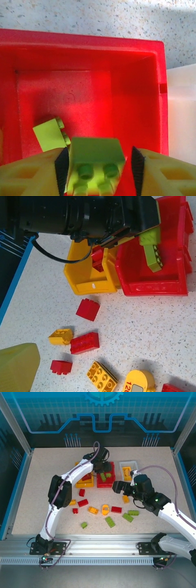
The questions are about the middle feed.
| approach-axis distance from fingertips to the rounded yellow-orange lego at x=135, y=384 | 10.4 cm |
| TCP lateral offset to the rounded yellow-orange lego at x=135, y=384 | right 1.9 cm |
| Wrist camera up/down from the tool axis toward the rounded yellow-orange lego at x=135, y=384 | down |
